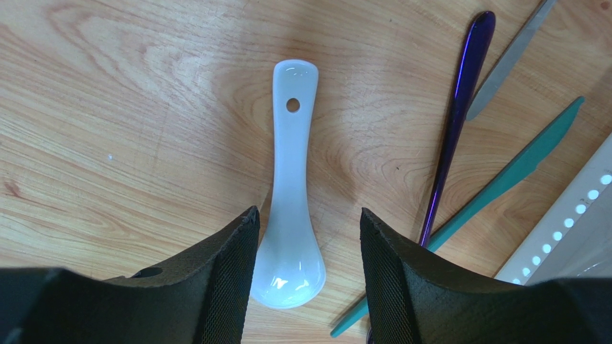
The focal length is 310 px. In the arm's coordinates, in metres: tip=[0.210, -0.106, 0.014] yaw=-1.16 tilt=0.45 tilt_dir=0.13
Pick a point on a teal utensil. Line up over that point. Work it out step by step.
Teal utensil: at (513, 172)
Going straight down, the gripper lands at: (307, 208)
Error right in the picture ≈ 0.109 m
Error up in the picture ≈ 0.013 m
Picture right, in the arm's axes = (cos(yaw), sin(yaw)) = (cos(-1.16), sin(-1.16)) = (0.399, -0.917)
Picture up, in the arm's axes = (-sin(yaw), cos(yaw)) = (0.917, 0.399)
Move = error right × picture right + error up × picture up = 0.109 × (0.399, -0.917) + 0.013 × (0.917, 0.399) = (0.055, -0.095) m
Goal = tip + move = (0.210, -0.106) + (0.055, -0.095) = (0.265, -0.201) m
Distance to move = √(0.055² + (-0.095)²) = 0.110 m
Lined up to begin with (within 0.02 m)? 0.110 ≥ 0.02, so no
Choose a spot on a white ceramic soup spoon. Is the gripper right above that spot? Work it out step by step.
White ceramic soup spoon: at (291, 179)
Going straight down, the gripper lands at: (307, 208)
Error right in the picture ≈ -0.008 m
Error up in the picture ≈ 0.018 m
Picture right, in the arm's axes = (cos(yaw), sin(yaw)) = (cos(-1.16), sin(-1.16)) = (0.399, -0.917)
Picture up, in the arm's axes = (-sin(yaw), cos(yaw)) = (0.917, 0.399)
Move = error right × picture right + error up × picture up = -0.008 × (0.399, -0.917) + 0.018 × (0.917, 0.399) = (0.013, 0.015) m
Goal = tip + move = (0.210, -0.106) + (0.013, 0.015) = (0.223, -0.091) m
Distance to move = √(0.013² + 0.015²) = 0.01985 m
Lined up (within 0.02 m)? 0.01985 < 0.02, so yes
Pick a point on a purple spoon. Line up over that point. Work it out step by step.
Purple spoon: at (460, 107)
Going straight down, the gripper lands at: (307, 208)
Error right in the picture ≈ 0.070 m
Error up in the picture ≈ 0.049 m
Picture right, in the arm's axes = (cos(yaw), sin(yaw)) = (cos(-1.16), sin(-1.16)) = (0.399, -0.917)
Picture up, in the arm's axes = (-sin(yaw), cos(yaw)) = (0.917, 0.399)
Move = error right × picture right + error up × picture up = 0.070 × (0.399, -0.917) + 0.049 × (0.917, 0.399) = (0.073, -0.045) m
Goal = tip + move = (0.210, -0.106) + (0.073, -0.045) = (0.283, -0.151) m
Distance to move = √(0.073² + (-0.045)²) = 0.086 m
Lined up to begin with (within 0.02 m)? 0.086 ≥ 0.02, so no
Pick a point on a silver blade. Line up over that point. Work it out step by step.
Silver blade: at (510, 61)
Going straight down, the gripper lands at: (307, 208)
Error right in the picture ≈ 0.090 m
Error up in the picture ≈ 0.069 m
Picture right, in the arm's axes = (cos(yaw), sin(yaw)) = (cos(-1.16), sin(-1.16)) = (0.399, -0.917)
Picture up, in the arm's axes = (-sin(yaw), cos(yaw)) = (0.917, 0.399)
Move = error right × picture right + error up × picture up = 0.090 × (0.399, -0.917) + 0.069 × (0.917, 0.399) = (0.099, -0.055) m
Goal = tip + move = (0.210, -0.106) + (0.099, -0.055) = (0.309, -0.161) m
Distance to move = √(0.099² + (-0.055)²) = 0.113 m
Lined up to begin with (within 0.02 m)? 0.113 ≥ 0.02, so no
